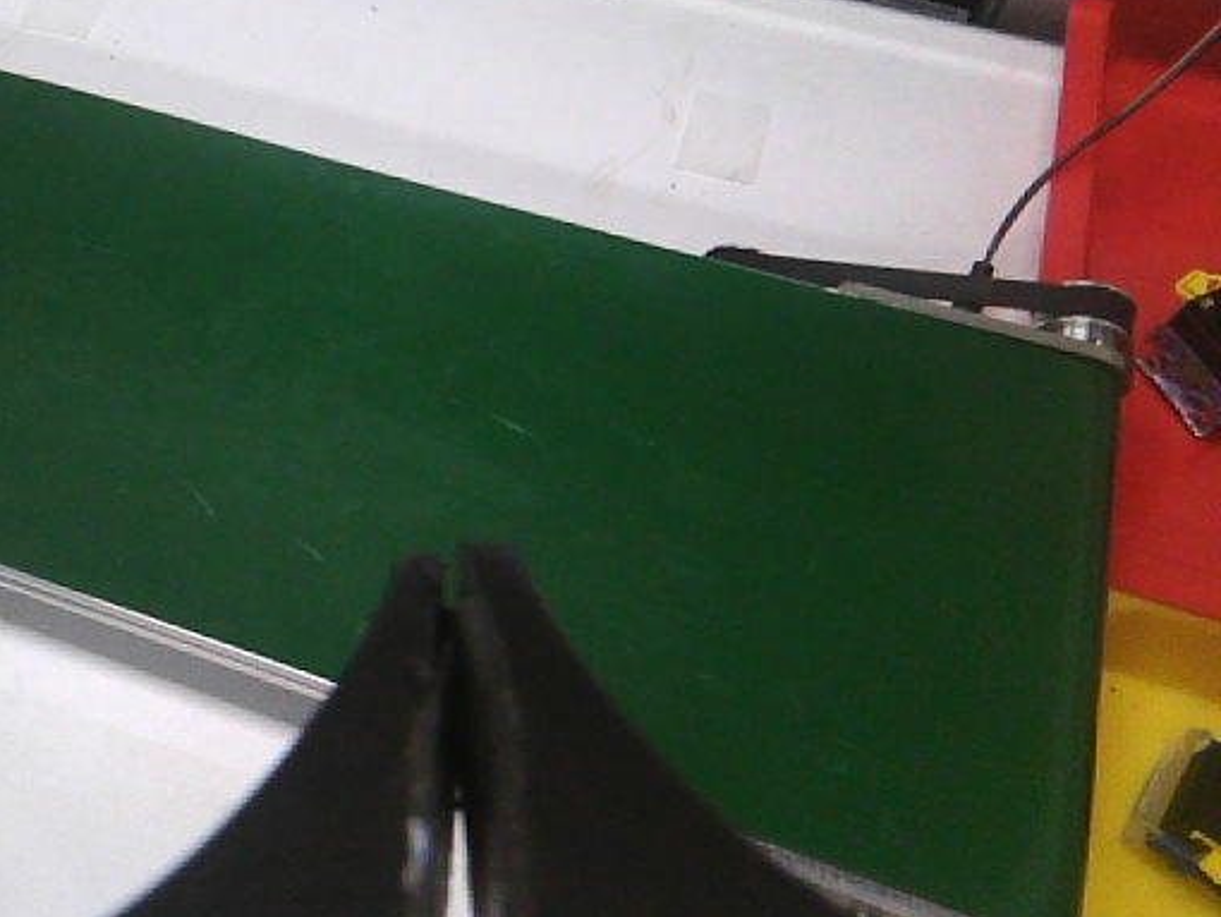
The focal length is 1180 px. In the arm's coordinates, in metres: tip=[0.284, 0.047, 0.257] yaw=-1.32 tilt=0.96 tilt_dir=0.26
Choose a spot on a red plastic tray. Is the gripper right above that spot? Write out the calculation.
Red plastic tray: at (1133, 223)
Spot straight below the gripper: (488, 913)
Offset right in the picture ≈ 0.236 m
Offset up in the picture ≈ 0.225 m
Picture right, in the arm's axes = (cos(yaw), sin(yaw)) = (cos(-1.32), sin(-1.32)) = (0.248, -0.969)
Picture up, in the arm's axes = (-sin(yaw), cos(yaw)) = (0.969, 0.248)
Move = offset right · picture right + offset up · picture up = 0.236 · (0.248, -0.969) + 0.225 · (0.969, 0.248) = (0.277, -0.173) m
Goal = tip + move = (0.284, 0.047) + (0.277, -0.173) = (0.561, -0.126) m
Distance to move = √(0.277² + (-0.173)²) = 0.327 m
Lined up (within 0.02 m)? 0.327 ≥ 0.02, so no
